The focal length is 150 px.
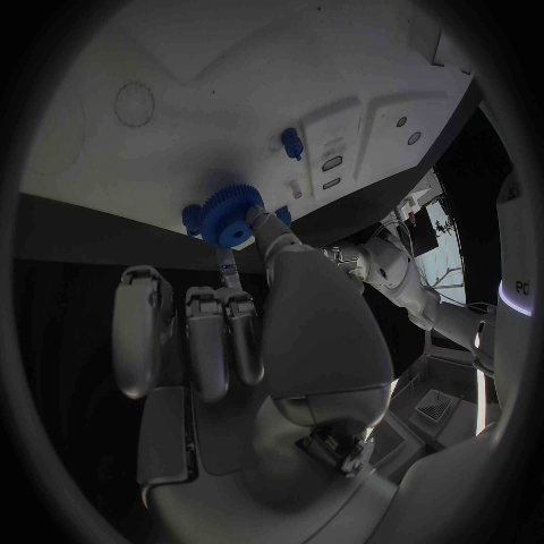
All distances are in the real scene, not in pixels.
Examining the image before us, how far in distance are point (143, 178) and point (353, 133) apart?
17.3 cm

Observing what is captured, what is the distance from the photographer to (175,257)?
22.1 cm

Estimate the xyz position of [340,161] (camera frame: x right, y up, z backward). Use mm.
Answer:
(77, 94, -135)

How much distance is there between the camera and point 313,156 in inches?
4.80

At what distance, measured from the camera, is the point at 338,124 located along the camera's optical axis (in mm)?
92

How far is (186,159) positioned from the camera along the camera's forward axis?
8.9cm

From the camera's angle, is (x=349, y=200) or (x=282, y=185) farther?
(x=349, y=200)

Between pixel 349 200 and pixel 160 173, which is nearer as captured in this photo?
pixel 160 173

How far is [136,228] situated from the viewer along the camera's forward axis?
0.121 m

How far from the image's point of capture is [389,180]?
223 mm

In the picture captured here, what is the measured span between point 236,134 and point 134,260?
0.195m

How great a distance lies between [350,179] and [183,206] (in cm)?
21.5

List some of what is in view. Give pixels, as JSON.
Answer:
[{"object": "gear", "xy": [231, 214]}]

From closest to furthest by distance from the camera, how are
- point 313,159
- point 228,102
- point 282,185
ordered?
point 228,102 < point 313,159 < point 282,185

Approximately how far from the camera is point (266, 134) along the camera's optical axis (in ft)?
0.318

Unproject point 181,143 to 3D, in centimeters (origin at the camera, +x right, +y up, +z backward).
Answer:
(-5.6, 6.7, -7.7)

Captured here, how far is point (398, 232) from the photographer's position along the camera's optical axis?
4.085 ft

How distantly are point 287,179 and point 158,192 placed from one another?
0.128m
